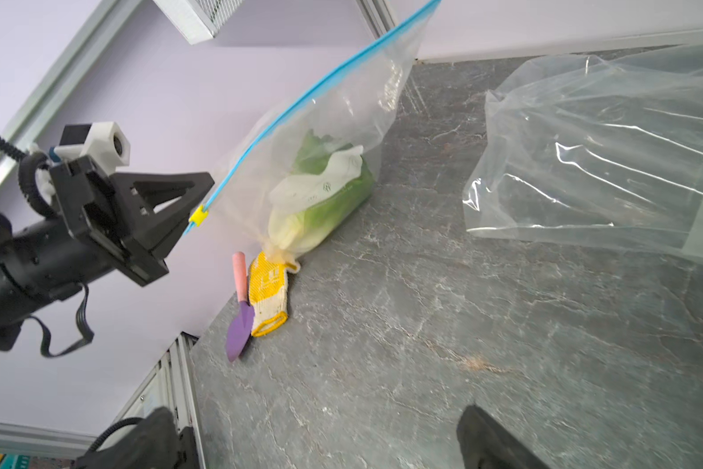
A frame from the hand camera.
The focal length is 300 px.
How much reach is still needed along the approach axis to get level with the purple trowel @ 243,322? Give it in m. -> 0.350 m.
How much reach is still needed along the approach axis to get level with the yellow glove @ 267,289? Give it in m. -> 0.372 m.
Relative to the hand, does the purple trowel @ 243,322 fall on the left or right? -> Left.
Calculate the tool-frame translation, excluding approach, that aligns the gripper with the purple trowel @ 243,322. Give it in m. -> Left: 0.127 m / down: 0.237 m.
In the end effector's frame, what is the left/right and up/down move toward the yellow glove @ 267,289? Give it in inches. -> Left: 3.4 in / down: 7.4 in.
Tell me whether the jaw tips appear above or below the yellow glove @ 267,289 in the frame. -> Below.
